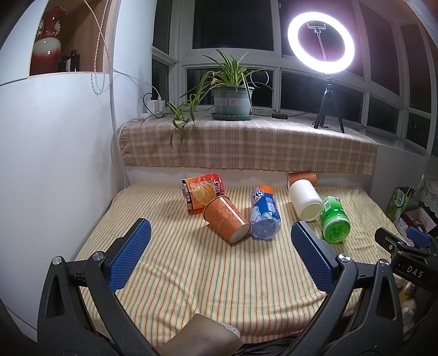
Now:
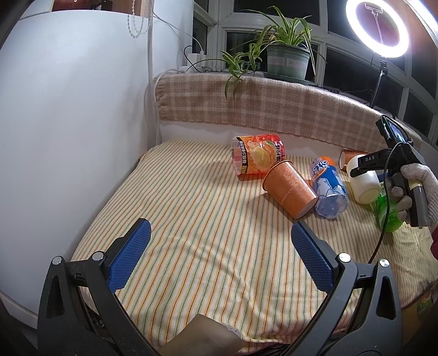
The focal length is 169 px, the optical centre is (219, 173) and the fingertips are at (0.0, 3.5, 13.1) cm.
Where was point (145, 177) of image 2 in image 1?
[116, 216]
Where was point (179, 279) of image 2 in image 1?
[140, 290]
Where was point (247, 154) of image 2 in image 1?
[190, 194]
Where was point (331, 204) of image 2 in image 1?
[263, 228]
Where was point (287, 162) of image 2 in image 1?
[220, 198]
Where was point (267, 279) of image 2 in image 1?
[205, 289]
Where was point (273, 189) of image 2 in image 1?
[210, 221]
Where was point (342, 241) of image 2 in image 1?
[278, 257]
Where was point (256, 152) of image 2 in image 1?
[197, 191]
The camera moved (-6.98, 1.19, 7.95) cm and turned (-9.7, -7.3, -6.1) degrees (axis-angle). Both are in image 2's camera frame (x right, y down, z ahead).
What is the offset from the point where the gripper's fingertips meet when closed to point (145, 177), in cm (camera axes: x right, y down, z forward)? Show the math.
In image 1: (116, 216)
Lens distortion: too large to triangulate
Estimated depth ≈ 33.7 cm
Right of the camera ≈ -15.7 cm
Down from the camera ≈ 0.7 cm
Offset = (right, down, depth) − fingertips = (-15.7, 0.7, 33.7) − (0.0, 3.5, 13.1) = (-15.7, -2.8, 20.6) cm
Would the fingertips close on that exact spot? no
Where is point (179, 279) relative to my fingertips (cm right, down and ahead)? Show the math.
In image 1: (140, 290)
Lens distortion: too large to triangulate
Estimated depth ≈ 17.3 cm
Right of the camera ≈ -4.9 cm
Down from the camera ≈ 12.9 cm
Offset = (right, down, depth) − fingertips = (-4.9, 12.9, 17.3) − (0.0, 3.5, 13.1) = (-4.9, 9.4, 4.2) cm
Would the fingertips close on that exact spot? no
